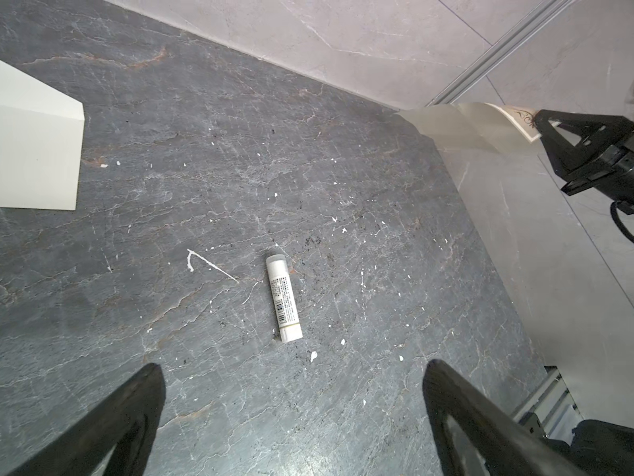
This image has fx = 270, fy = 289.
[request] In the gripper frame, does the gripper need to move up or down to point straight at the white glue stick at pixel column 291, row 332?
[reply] Down.
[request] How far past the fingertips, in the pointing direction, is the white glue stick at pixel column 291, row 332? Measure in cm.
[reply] 16.3 cm.
